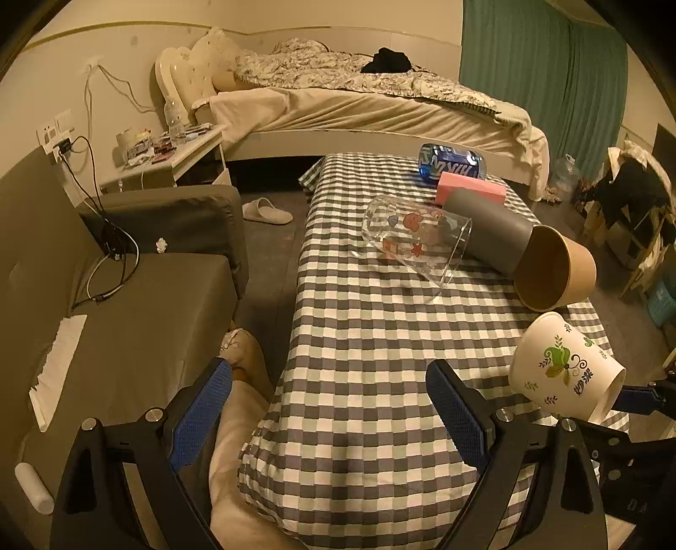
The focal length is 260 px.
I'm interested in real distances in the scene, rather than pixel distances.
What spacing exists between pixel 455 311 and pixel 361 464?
160 mm

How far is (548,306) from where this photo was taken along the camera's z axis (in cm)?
19.6

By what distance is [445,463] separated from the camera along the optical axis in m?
0.139

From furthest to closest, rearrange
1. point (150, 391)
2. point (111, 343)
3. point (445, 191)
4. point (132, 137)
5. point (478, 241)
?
point (132, 137)
point (111, 343)
point (150, 391)
point (445, 191)
point (478, 241)

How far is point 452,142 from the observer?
105.2 cm

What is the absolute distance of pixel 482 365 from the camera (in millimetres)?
189

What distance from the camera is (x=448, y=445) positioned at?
0.486 ft

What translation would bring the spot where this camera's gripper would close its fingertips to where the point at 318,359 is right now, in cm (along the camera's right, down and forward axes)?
(-0.8, 1.9, 6.6)

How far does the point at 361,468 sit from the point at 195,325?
1.451 ft

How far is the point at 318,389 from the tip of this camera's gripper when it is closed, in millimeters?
63

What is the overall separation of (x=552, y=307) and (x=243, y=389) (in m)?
0.546

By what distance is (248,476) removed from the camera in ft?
0.540

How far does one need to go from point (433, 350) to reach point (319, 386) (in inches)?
3.85

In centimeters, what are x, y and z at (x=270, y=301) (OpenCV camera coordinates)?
(-20.3, 4.2, 89.0)

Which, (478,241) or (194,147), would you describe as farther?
(194,147)

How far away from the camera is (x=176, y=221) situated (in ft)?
1.832

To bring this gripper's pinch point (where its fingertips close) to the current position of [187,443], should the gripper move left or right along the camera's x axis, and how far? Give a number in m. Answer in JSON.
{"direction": "left", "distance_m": 0.046}

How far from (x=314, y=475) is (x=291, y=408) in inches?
2.04

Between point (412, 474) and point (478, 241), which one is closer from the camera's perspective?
point (412, 474)

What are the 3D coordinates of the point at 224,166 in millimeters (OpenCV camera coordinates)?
(-510, -599, 1097)

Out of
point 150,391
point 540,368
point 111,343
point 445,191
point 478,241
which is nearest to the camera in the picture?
point 540,368

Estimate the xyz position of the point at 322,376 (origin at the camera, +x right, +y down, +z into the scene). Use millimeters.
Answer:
(-5, 65, 187)

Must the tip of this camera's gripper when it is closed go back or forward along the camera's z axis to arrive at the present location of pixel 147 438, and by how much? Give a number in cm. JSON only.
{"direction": "back", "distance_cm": 7.7}

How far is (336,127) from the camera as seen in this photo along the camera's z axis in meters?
1.058

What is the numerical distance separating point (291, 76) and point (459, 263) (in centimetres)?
140.4

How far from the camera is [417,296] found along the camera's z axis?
238 millimetres

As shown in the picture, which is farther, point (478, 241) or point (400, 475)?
point (478, 241)
